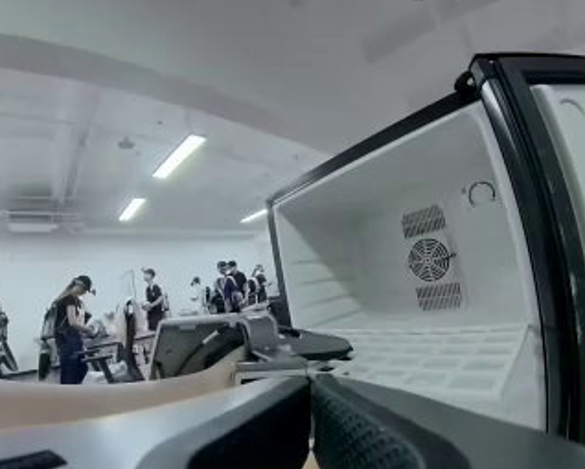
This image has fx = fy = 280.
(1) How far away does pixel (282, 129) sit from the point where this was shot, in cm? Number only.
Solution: 191.3
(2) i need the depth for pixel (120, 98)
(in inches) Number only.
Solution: 105.9
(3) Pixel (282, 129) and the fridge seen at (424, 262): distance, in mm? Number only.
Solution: 1669
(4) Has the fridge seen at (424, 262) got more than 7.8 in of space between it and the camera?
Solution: Yes
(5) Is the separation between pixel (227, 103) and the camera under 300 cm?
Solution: Yes
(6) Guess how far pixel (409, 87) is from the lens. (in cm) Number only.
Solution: 323.0
